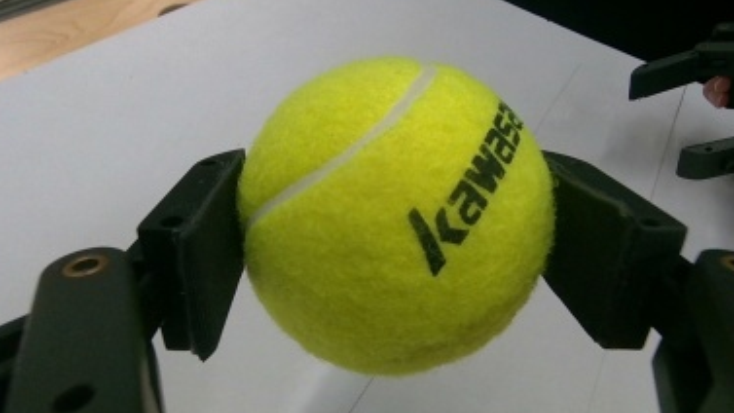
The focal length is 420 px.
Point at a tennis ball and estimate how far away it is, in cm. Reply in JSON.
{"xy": [396, 195], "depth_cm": 7.4}
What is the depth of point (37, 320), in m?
0.06
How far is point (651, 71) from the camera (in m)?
0.29
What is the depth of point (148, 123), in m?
0.27
